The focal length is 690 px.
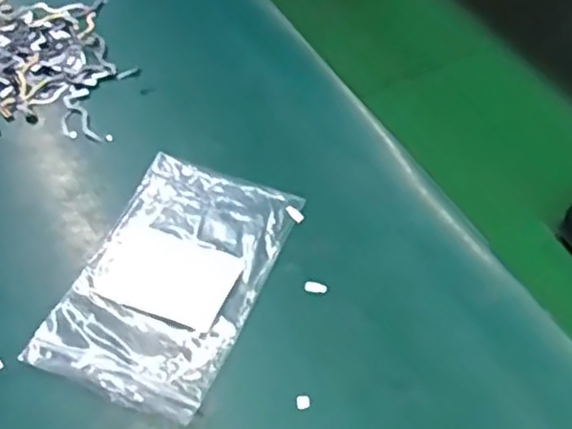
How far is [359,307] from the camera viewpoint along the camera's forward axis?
14.66 inches

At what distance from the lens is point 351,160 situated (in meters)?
0.43

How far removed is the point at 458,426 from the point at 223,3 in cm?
34.0

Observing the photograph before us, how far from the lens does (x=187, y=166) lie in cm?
43.6

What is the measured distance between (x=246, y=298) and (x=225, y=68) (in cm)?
17.5

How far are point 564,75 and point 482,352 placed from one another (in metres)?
0.63

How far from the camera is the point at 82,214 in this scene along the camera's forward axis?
0.42 metres

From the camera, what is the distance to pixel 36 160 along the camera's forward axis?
17.64 inches

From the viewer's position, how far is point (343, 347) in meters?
0.36

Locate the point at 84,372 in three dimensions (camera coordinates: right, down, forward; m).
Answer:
(-0.103, 0.080, 0.350)

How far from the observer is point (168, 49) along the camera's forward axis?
502 mm

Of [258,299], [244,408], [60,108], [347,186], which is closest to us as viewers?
[244,408]

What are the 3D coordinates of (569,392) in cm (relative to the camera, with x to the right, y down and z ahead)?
(13.5, 8.5, 33.3)

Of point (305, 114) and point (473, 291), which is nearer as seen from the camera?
point (473, 291)

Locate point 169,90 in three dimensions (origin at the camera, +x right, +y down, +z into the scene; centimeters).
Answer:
(-8.1, -8.6, 47.8)

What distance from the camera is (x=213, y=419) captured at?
338 millimetres

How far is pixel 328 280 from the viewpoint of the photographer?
385mm

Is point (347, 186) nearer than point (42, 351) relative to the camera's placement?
No

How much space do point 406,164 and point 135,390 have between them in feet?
0.67

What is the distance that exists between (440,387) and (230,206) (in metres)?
0.16

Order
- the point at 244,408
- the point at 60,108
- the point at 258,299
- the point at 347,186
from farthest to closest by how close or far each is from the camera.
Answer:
the point at 60,108, the point at 347,186, the point at 258,299, the point at 244,408

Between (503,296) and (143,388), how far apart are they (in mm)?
191

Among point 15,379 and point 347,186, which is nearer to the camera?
point 15,379
